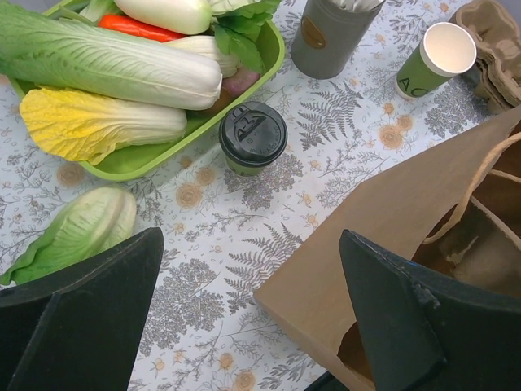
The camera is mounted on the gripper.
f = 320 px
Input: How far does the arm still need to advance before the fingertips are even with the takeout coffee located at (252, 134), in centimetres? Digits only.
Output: 24.2
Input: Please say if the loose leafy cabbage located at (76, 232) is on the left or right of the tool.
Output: left
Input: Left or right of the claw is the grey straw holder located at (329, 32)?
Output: right
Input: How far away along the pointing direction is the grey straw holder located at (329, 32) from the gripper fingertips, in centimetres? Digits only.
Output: 40.4
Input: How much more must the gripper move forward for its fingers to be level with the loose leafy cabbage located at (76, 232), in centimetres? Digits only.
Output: 13.0
